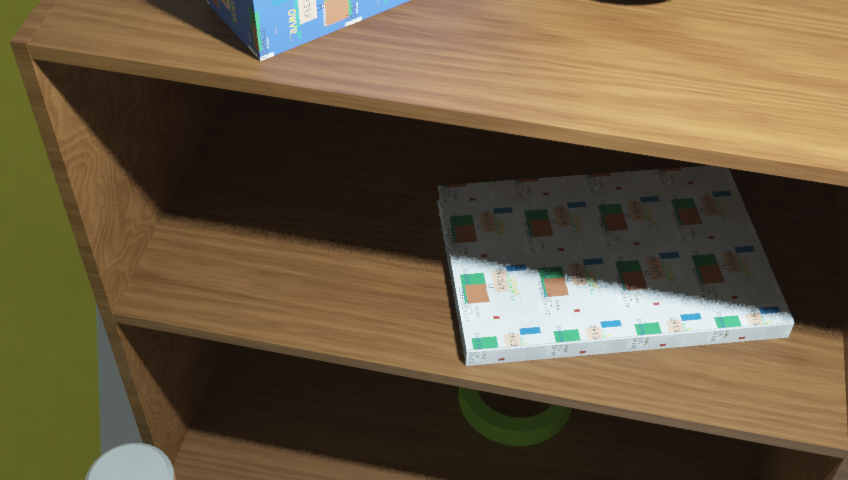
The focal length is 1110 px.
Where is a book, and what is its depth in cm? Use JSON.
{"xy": [606, 265], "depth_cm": 78.2}
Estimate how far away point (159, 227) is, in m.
0.821
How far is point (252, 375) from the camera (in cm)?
101.7
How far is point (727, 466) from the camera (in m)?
0.962
